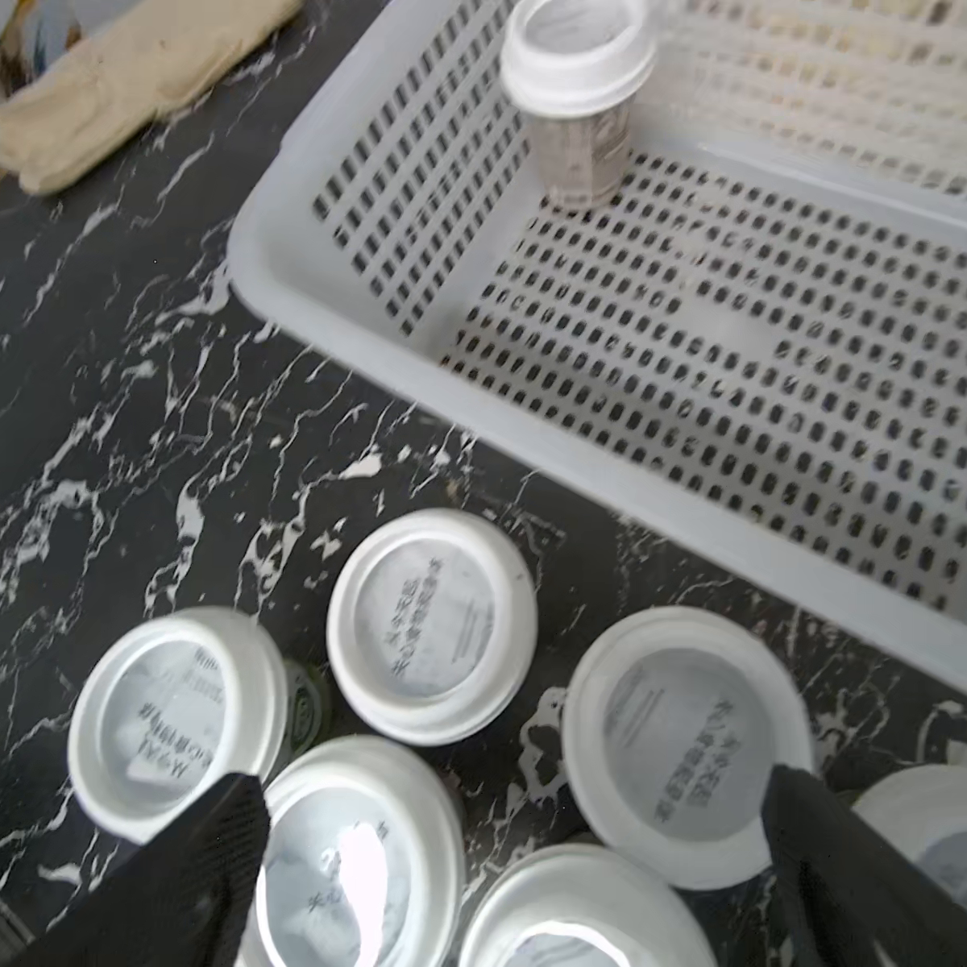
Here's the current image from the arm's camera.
Side of the yogurt cup at (686, 713) with respect to the end effector: left or right?

right

Side of the basket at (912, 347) with respect to the end effector: left or right?

right

The yogurt cup at (686, 713): still ahead of the fingertips after they advance 2 centimeters in the direction they face?

Yes.

